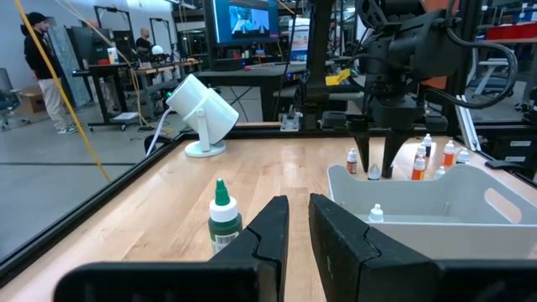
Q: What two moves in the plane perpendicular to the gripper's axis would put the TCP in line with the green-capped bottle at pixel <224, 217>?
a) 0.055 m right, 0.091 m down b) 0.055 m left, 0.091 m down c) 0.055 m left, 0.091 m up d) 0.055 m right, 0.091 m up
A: b
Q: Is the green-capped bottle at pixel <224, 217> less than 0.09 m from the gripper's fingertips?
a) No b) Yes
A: a
